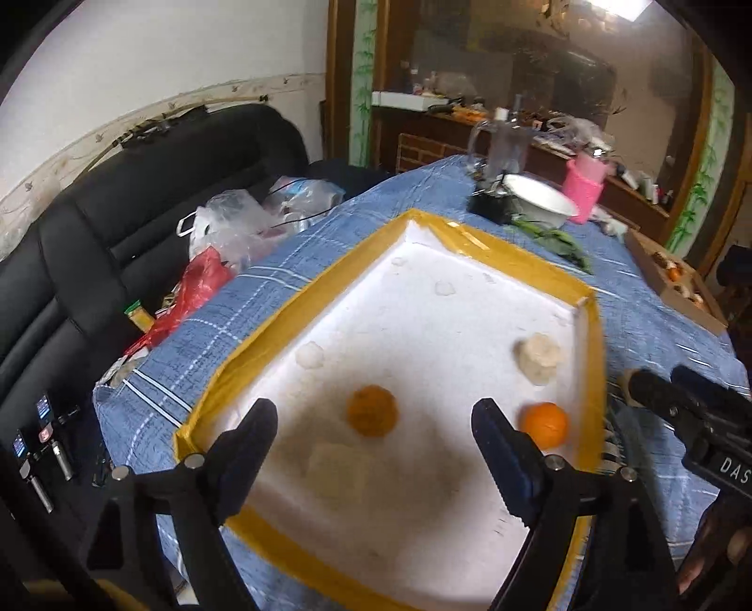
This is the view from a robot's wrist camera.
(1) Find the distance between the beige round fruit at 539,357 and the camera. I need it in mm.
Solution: 193 mm.
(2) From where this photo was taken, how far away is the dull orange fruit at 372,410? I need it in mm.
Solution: 161 mm.
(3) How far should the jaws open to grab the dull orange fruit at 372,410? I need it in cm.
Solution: 3.1 cm.
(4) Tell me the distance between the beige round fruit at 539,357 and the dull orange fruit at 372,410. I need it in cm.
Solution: 13.3 cm.
